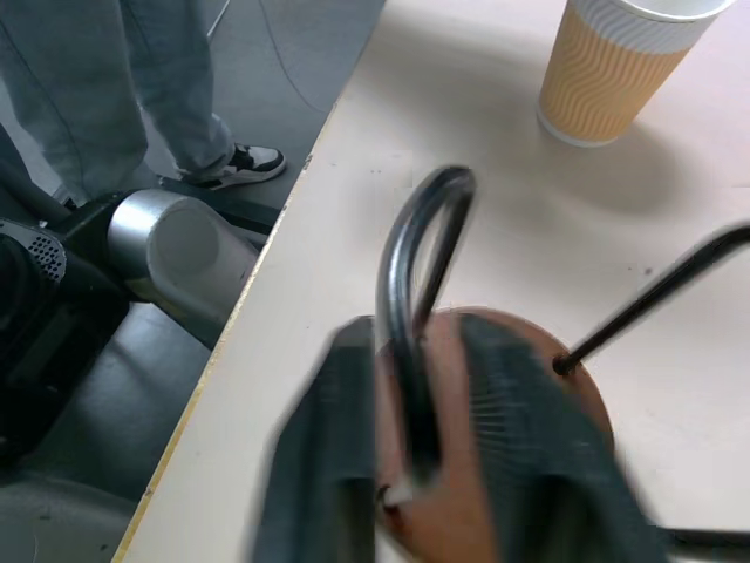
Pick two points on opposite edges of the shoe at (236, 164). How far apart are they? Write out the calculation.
Real size ≈ 7.8 cm
Edge pixels: (234, 150), (240, 185)
Apparent size = √((240 - 234)² + (185 - 150)²) = 36 px
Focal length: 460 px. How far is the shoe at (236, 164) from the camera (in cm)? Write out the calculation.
Distance from the camera = focal length · real size / apparent size = 460 · 7.8 / 36 = 99.7 cm
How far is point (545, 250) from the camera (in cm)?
23.7
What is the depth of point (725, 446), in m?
0.196
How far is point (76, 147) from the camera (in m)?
0.719
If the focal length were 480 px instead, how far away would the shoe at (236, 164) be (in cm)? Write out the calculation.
Distance from the camera = focal length · real size / apparent size = 480 · 7.8 / 36 = 104.0 cm
